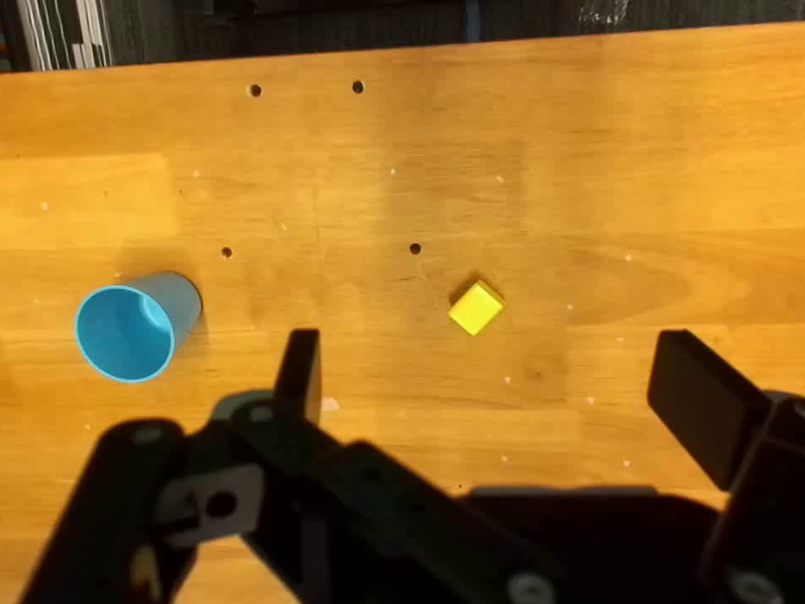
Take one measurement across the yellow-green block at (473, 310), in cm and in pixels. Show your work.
Physical span ≈ 3.8 cm
Opposite edges: (460, 325), (493, 290)
Span in pixels = √((493 - 460)² + (325 - 290)²) = 48 px
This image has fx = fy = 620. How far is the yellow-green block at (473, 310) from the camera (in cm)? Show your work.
Distance from the camera = focal length · physical span / span in pixels = 620 · 3.8 / 48 = 49.1 cm
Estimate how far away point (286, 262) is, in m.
0.516
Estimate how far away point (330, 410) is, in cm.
55.1
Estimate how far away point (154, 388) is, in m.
0.568
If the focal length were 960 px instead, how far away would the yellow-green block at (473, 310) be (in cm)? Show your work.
Distance from the camera = focal length · physical span / span in pixels = 960 · 3.8 / 48 = 76.0 cm
